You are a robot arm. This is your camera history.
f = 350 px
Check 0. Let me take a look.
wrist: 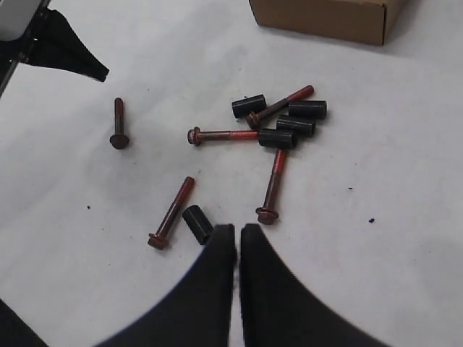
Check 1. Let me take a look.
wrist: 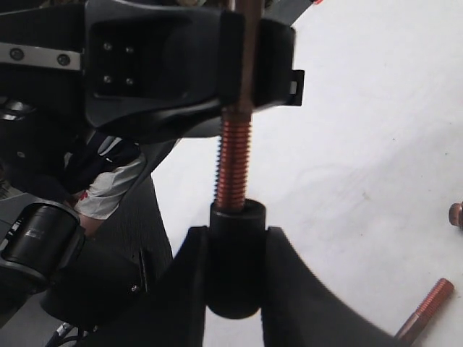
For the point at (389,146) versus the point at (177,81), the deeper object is the point at (389,146).
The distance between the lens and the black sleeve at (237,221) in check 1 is 0.104 meters.
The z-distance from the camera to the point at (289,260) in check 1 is 0.098 meters.
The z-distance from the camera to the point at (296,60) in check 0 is 0.380 meters.
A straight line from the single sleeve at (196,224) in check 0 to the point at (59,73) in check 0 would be 0.328 meters long.
